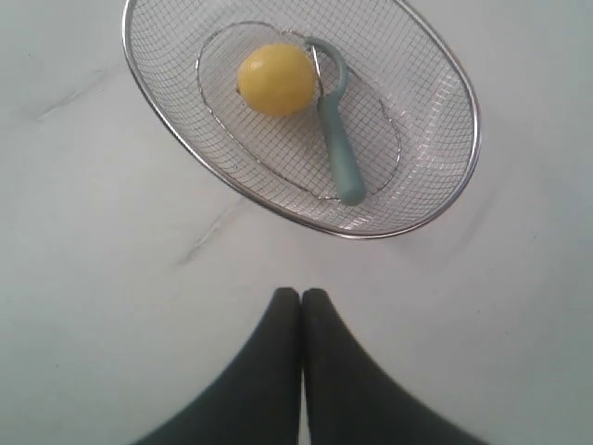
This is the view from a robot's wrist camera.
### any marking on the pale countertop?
Faint grey marble-like veins

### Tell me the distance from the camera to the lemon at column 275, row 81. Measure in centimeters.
approx. 37.3 cm

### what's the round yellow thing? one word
Lemon

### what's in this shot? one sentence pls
A wire mesh basket holding a yellow fruit and a green-handled utensil sits on a pale surface, with dark gripper fingers at the bottom edge.

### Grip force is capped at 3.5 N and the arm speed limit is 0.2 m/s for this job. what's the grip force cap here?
The grip force cap is 3.5 N.

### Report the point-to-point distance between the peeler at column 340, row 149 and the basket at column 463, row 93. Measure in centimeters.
approx. 10.9 cm

